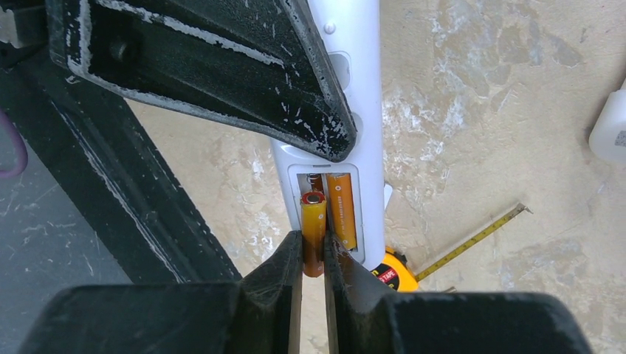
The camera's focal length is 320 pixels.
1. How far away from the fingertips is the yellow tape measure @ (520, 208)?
~21.1 centimeters
